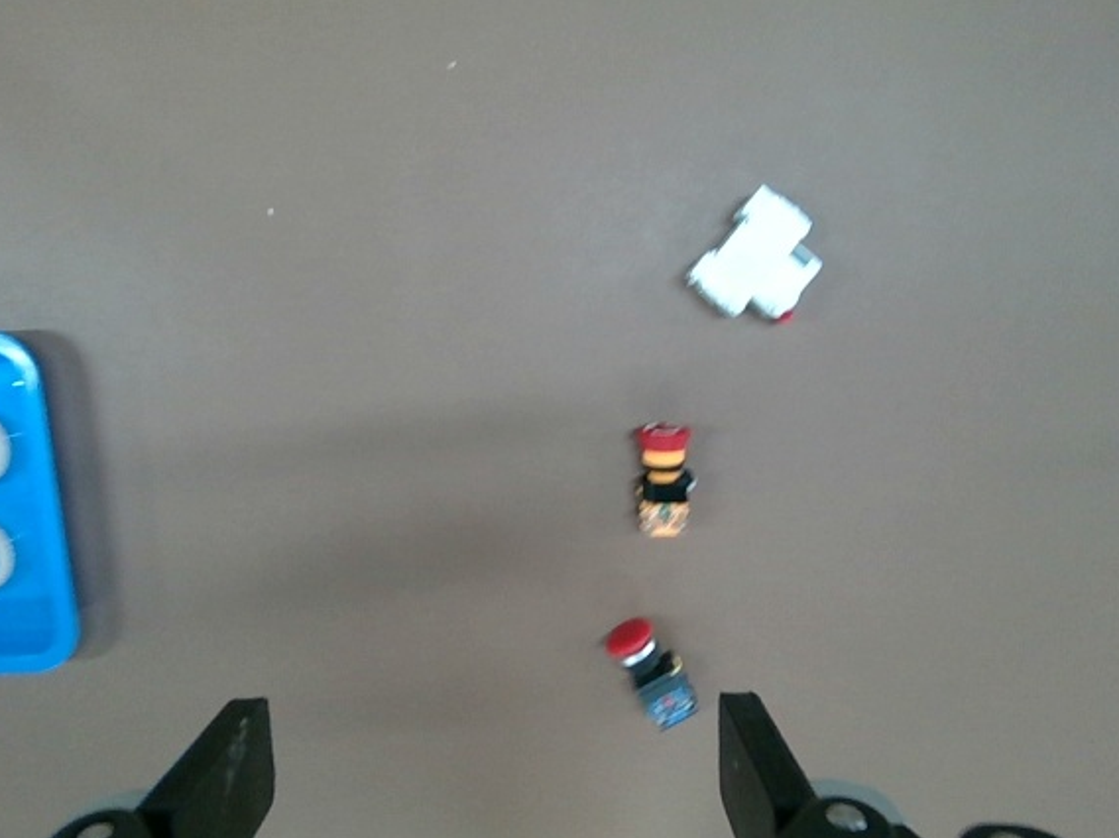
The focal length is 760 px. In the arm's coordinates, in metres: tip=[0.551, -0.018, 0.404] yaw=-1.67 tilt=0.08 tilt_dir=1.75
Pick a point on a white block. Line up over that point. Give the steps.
White block: pixel (752, 258)
Where the gripper would land: (566, 436)
Offset right in the picture ≈ 0.127 m
Offset up in the picture ≈ 0.124 m
Picture right, in the arm's axes = (cos(yaw), sin(yaw)) = (cos(-1.67), sin(-1.67)) = (-0.099, -0.995)
Picture up, in the arm's axes = (-sin(yaw), cos(yaw)) = (0.995, -0.099)
Move = offset right × picture right + offset up × picture up = 0.127 × (-0.099, -0.995) + 0.124 × (0.995, -0.099) = (0.111, -0.139) m
Target = tip + move = (0.551, -0.018) + (0.111, -0.139) = (0.662, -0.157) m
Distance to move = √(0.111² + (-0.139)²) = 0.178 m
Lined up before moving (within 0.02 m)? 0.178 ≥ 0.02, so no
